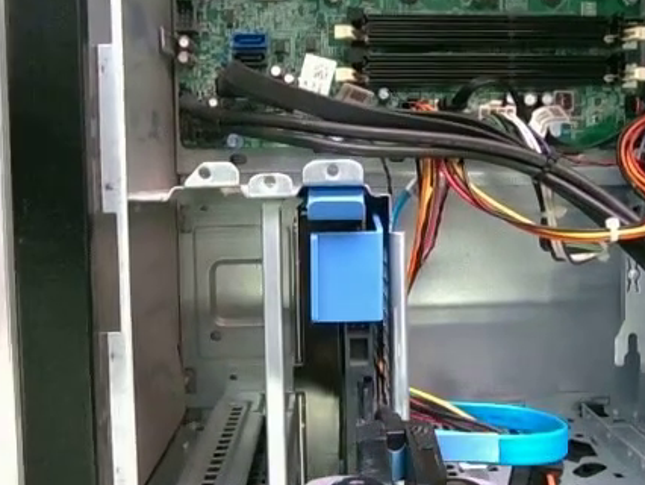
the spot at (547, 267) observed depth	33.1 cm.
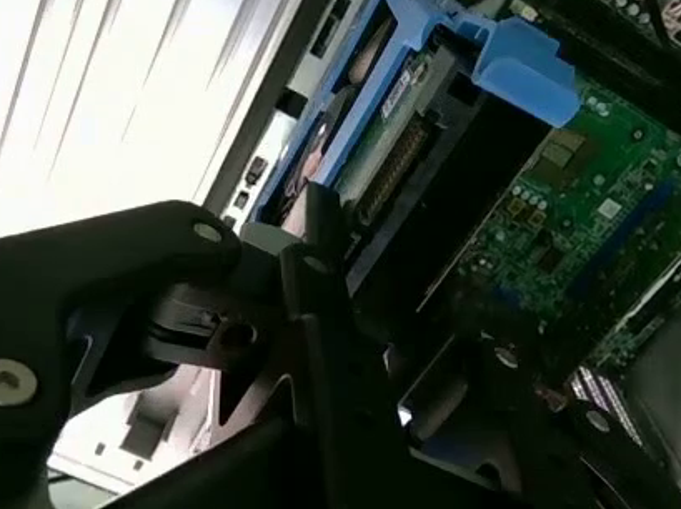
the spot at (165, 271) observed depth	9.8 cm.
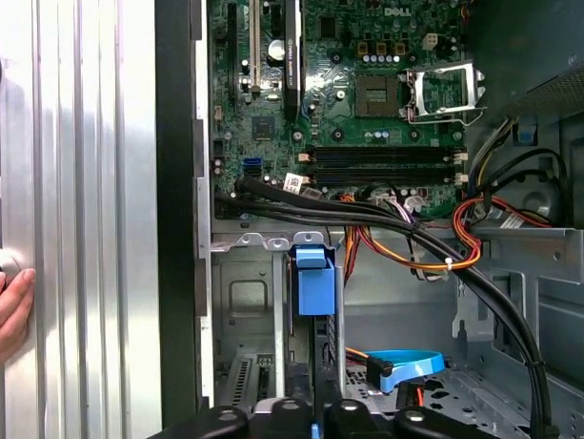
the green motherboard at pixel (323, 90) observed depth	36.3 cm.
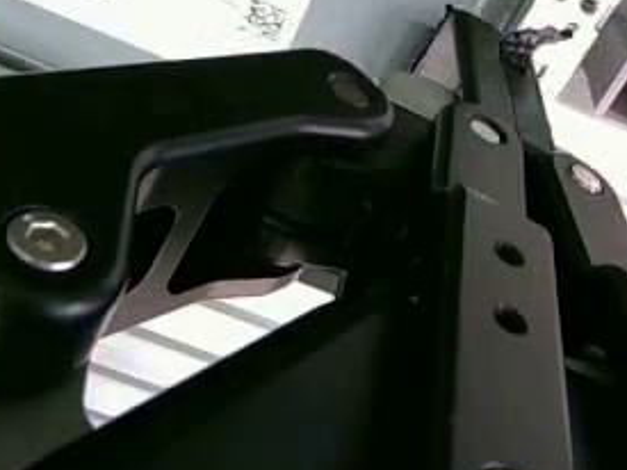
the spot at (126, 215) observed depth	8.2 cm.
